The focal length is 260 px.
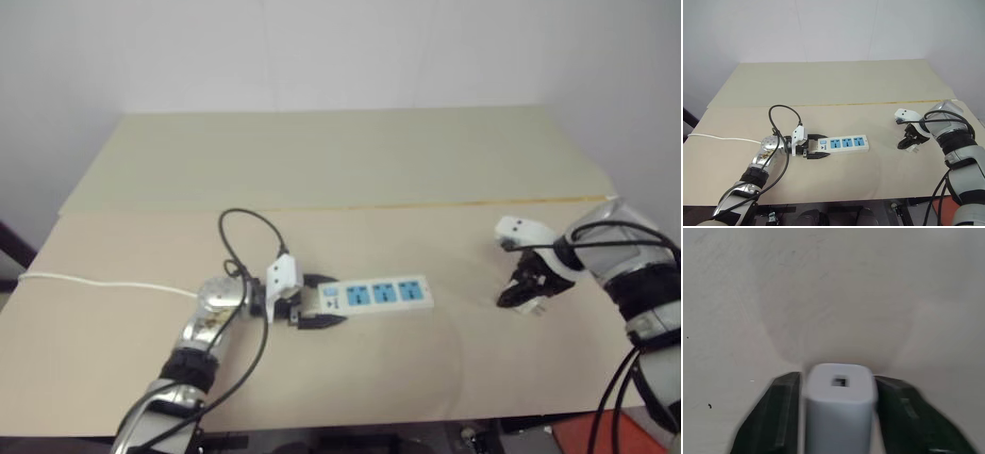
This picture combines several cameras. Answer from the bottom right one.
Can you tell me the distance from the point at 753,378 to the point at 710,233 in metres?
0.062

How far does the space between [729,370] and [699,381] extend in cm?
1.6

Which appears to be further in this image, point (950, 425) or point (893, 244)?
point (893, 244)

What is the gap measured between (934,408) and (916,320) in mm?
39

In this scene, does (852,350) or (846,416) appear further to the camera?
(852,350)

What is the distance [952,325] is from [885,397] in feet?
0.139

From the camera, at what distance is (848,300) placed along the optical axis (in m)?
0.105

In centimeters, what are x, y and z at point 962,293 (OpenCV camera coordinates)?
(4.7, -1.8, 10.2)

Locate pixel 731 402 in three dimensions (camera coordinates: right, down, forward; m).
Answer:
(-0.048, 0.029, 0.120)

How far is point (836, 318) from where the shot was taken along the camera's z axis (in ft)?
0.350

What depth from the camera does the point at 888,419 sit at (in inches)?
3.23

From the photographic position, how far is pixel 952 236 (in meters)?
0.098

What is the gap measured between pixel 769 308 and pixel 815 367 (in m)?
0.033

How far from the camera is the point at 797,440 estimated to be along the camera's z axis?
0.220 ft

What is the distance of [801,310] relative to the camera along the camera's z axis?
0.107 metres

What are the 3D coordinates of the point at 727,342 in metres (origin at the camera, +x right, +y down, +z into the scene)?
(-0.047, 0.001, 0.113)

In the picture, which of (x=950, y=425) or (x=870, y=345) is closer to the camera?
(x=950, y=425)

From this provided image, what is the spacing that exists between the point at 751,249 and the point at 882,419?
0.262 feet

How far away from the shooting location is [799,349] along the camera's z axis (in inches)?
4.39

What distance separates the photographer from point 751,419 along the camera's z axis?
0.222ft

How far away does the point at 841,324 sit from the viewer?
10.7 centimetres
